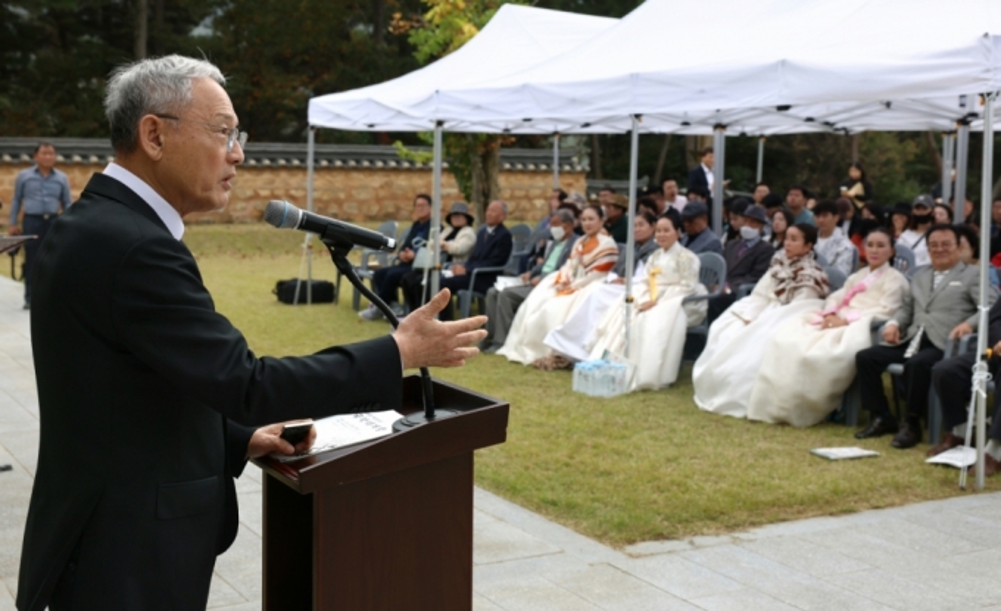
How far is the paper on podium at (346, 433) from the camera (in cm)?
248.3
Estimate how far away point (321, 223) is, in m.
2.291
